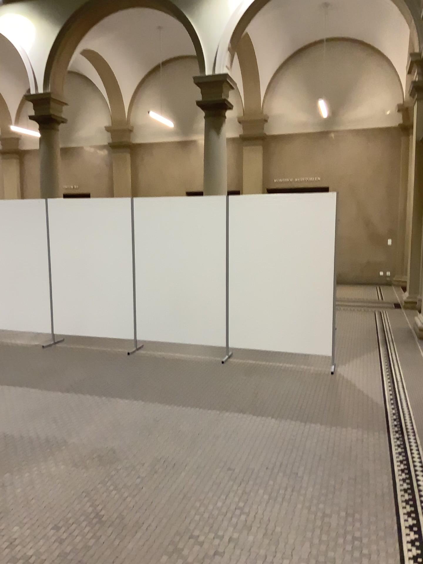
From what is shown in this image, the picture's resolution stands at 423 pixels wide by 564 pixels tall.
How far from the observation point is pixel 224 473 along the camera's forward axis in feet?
9.84

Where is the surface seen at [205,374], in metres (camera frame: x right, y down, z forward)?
(-0.06, 1.00, 4.77)

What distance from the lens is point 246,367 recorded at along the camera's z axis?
4.93 m

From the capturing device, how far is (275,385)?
4504mm

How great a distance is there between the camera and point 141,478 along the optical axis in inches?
116

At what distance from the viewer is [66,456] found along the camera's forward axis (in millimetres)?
3217

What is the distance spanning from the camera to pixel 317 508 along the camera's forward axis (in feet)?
8.54

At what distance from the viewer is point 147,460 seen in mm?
3164

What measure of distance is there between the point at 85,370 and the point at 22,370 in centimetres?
65

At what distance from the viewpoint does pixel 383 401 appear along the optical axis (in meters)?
4.12

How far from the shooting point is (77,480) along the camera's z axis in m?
2.92

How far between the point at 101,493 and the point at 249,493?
2.85ft

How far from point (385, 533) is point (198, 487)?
1.07 m

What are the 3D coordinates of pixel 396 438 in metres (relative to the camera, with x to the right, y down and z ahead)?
(1.37, 1.20, 3.47)

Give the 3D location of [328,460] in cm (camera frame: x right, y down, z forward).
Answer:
(79, 124, 316)
